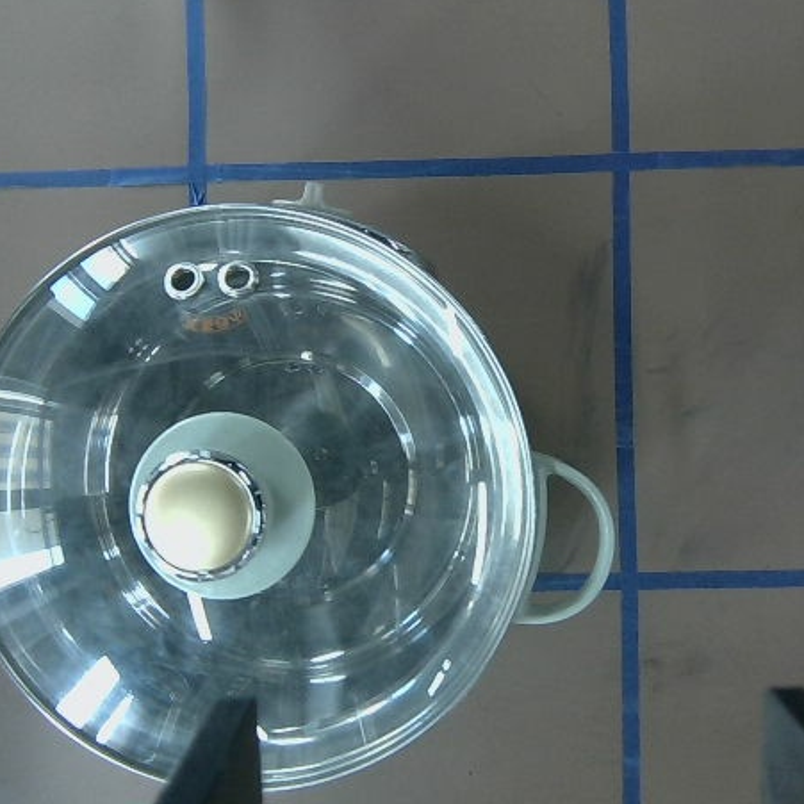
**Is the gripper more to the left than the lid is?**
No.

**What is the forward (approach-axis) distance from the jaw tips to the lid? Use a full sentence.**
Measured along the approach axis, the fingertips are short of the lid by 0.132 m.

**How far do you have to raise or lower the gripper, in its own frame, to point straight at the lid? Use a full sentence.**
Aligning the fingers with the lid, as seen in the wrist camera, takes a vertical move of 0.025 m up.

